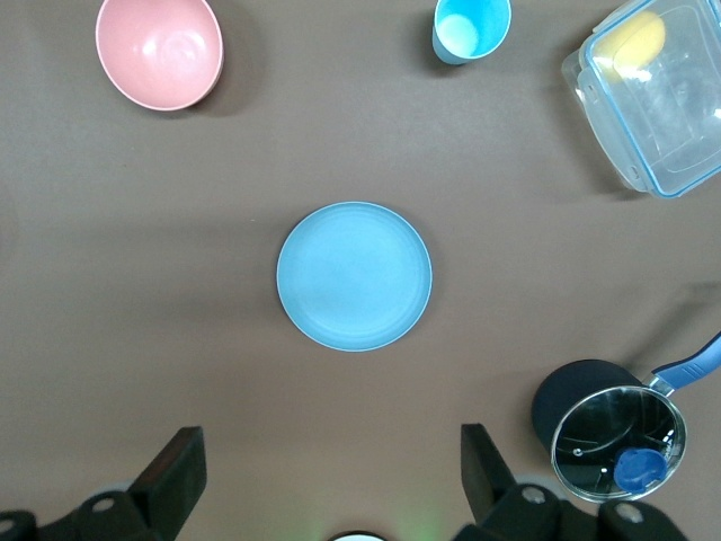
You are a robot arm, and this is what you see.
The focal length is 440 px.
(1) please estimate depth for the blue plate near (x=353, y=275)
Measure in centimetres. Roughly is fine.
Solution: It's roughly 58 cm from the lens.
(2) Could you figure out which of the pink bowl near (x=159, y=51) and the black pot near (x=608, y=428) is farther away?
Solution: That's the black pot.
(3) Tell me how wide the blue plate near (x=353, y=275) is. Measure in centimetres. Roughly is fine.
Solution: Close to 20 cm.
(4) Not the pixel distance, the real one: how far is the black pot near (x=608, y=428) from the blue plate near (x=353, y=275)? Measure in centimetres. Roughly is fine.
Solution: 42 cm or so.
